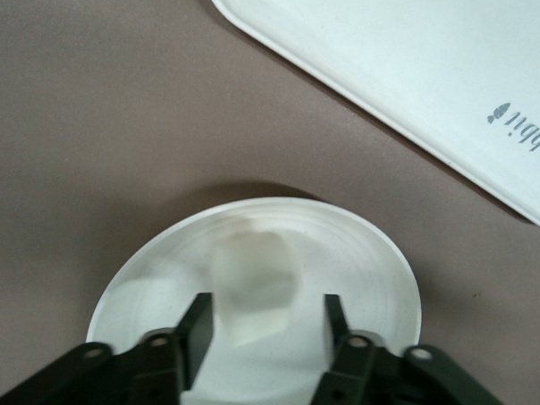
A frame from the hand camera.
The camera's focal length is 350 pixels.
[request] Verify: TCP axis passes within 1.2 inches of the plate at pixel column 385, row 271. Write 1 for yes and 0 for no.
[reply] 0
[request] How far does the hand have to reach forward to get level with the plate?
[reply] 2.0 inches
[request] Say the move that gets the fingers lined up with the bun.
[reply] Left: 0.3 inches, up: 0.3 inches
[request] Forward gap along the approach axis between gripper tips and the bun?
[reply] 1.3 inches
